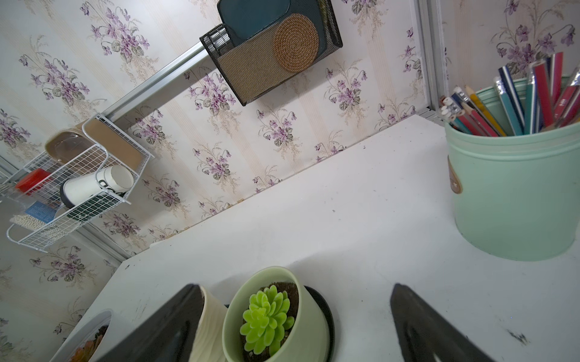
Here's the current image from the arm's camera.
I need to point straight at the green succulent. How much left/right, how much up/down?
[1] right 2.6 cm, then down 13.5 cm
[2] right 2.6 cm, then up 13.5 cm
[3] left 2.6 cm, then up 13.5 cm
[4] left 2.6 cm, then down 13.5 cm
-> [4] left 2.6 cm, then down 13.5 cm
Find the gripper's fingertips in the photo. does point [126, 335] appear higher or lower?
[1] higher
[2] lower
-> [2] lower
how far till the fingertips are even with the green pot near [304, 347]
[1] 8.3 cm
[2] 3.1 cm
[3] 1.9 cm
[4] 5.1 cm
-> [4] 5.1 cm
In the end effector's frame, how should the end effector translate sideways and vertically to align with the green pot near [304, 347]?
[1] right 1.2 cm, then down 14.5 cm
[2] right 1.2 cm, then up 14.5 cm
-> [1] right 1.2 cm, then down 14.5 cm
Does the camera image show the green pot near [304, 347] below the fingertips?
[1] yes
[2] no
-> [1] yes
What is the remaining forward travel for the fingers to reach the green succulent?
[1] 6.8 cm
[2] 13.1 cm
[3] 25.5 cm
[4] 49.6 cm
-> [1] 6.8 cm
